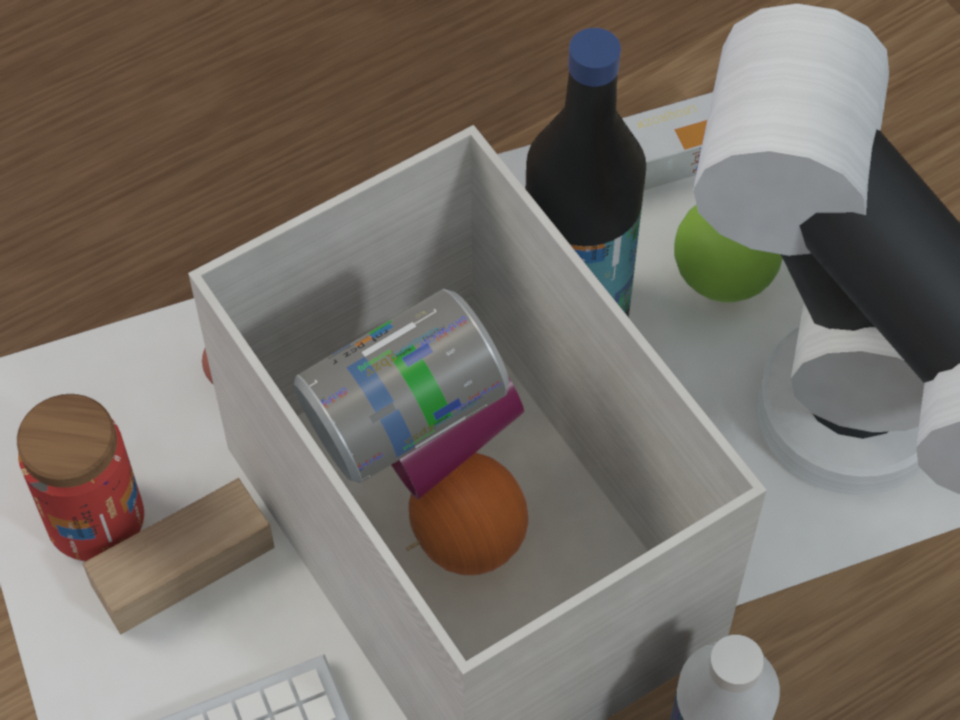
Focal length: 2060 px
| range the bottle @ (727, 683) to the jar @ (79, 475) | 0.41 metres. |
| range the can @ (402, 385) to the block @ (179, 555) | 0.23 metres. |
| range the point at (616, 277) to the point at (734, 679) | 0.31 metres. |
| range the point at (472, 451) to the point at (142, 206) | 1.10 metres. |
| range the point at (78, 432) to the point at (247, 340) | 0.12 metres. |
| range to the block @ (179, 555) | 1.33 metres. |
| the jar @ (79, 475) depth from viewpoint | 1.26 metres. |
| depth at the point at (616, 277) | 1.35 metres. |
